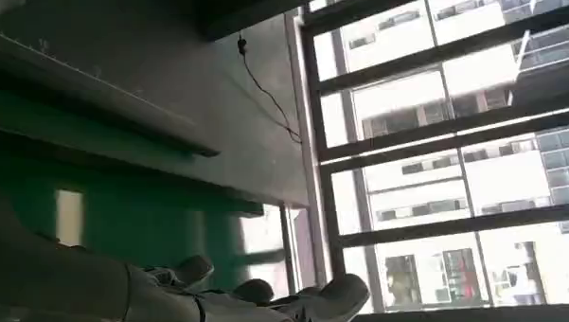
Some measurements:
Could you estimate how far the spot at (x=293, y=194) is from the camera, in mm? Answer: About 790 mm.
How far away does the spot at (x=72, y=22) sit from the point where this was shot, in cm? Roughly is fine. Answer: About 32 cm.
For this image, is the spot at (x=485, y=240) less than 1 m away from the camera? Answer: No.
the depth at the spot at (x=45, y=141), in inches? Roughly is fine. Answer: About 12 in.
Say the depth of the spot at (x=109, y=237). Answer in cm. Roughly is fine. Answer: About 39 cm.
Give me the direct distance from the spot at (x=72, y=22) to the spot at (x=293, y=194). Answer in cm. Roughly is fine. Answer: About 54 cm.
